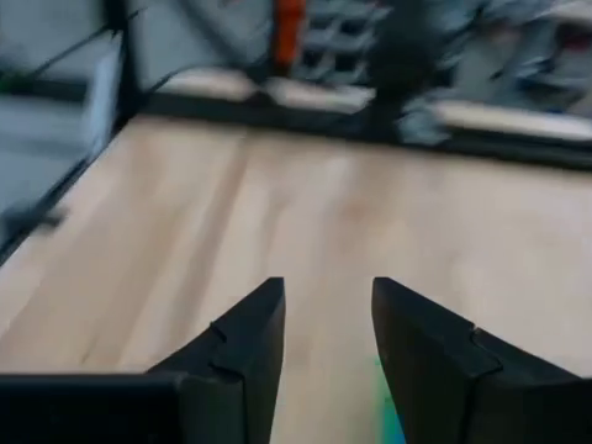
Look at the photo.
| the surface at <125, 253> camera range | 37.4 centimetres. |
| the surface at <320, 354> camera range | 31.3 centimetres. |
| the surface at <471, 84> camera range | 278.6 centimetres. |
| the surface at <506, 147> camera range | 56.1 centimetres. |
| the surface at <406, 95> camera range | 52.3 centimetres. |
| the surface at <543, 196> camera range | 50.5 centimetres. |
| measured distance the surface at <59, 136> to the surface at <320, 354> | 44.4 centimetres. |
